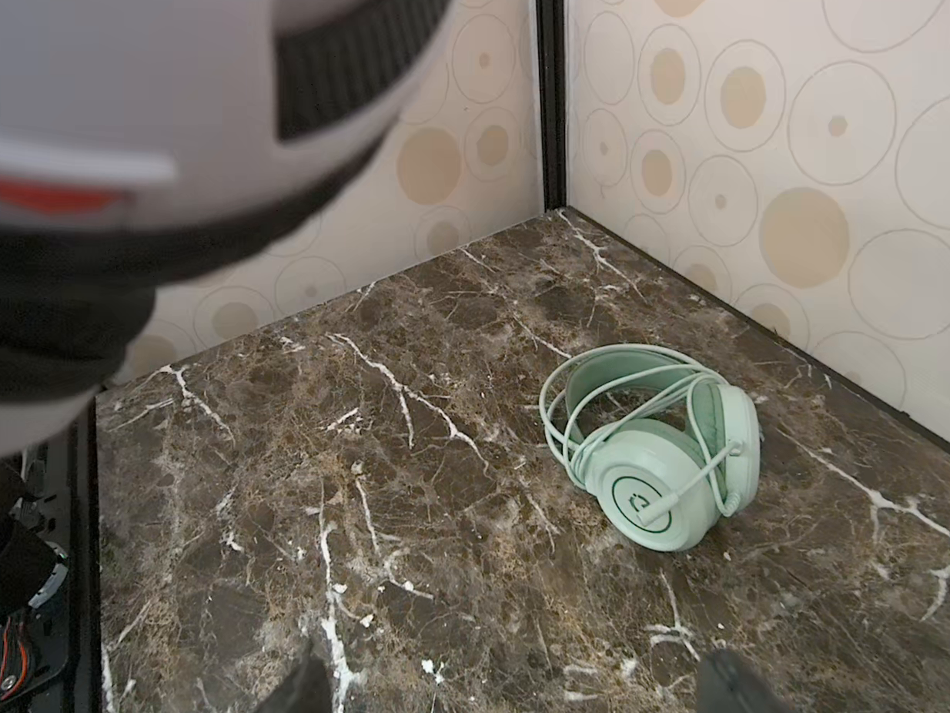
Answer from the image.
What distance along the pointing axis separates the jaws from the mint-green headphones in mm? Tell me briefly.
245 mm in the pointing direction.

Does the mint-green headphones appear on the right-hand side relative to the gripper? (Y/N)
Y

